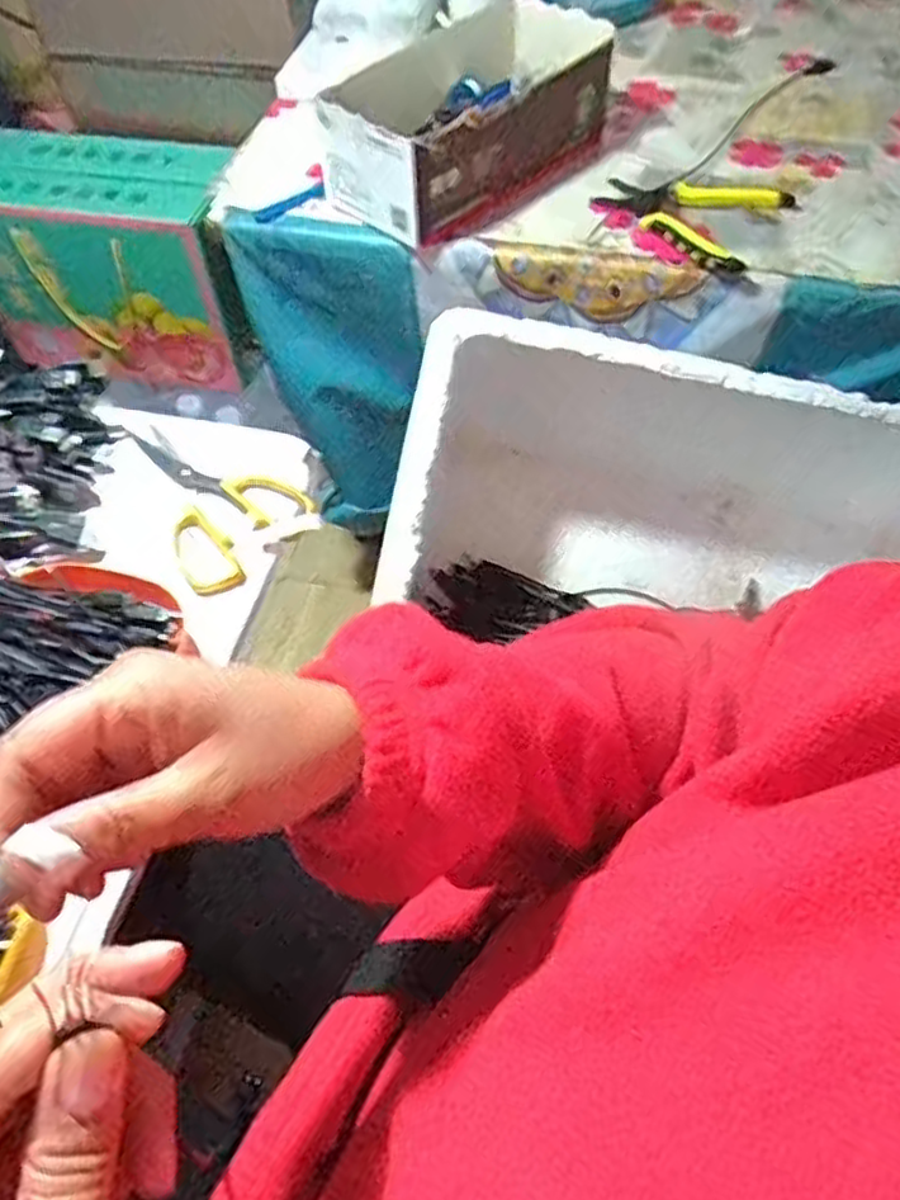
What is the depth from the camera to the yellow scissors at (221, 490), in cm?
59.0
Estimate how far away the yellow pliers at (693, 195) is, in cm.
72.9
